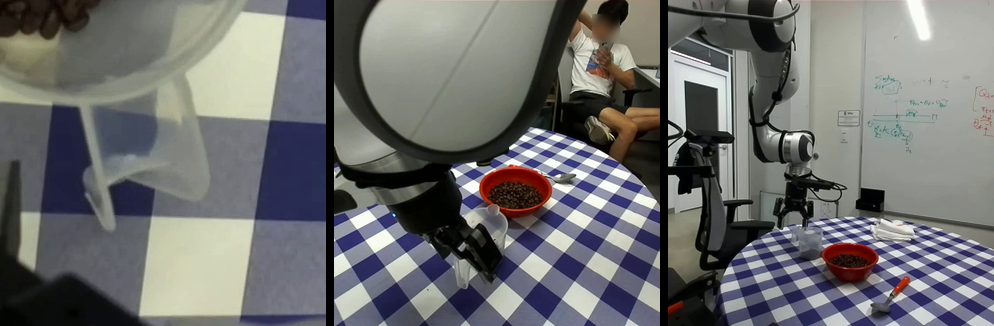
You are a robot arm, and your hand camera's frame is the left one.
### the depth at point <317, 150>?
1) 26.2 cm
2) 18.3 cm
1

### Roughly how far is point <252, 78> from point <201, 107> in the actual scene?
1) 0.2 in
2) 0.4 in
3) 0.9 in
3

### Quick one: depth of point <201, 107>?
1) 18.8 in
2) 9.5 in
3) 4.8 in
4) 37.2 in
2

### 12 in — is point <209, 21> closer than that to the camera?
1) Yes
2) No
1

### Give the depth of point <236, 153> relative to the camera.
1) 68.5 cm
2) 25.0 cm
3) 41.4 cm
2

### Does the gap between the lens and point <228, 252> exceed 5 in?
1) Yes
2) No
1

